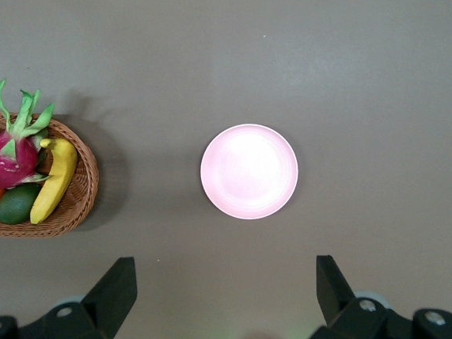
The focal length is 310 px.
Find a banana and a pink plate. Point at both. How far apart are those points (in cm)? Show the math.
Banana: at (53, 180), depth ≈ 59.7 cm
Pink plate: at (249, 171), depth ≈ 63.1 cm
Offset in the image plane ≈ 38.6 cm
Depth offset = 63.1 − 59.7 = 3.4 cm
Total distance = √(offset in the image plane² + depth offset²) = √(38.6² + 3.4²) = 38.7 cm
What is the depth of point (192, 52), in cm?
60.8
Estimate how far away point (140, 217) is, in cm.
66.1
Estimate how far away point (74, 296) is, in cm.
69.0
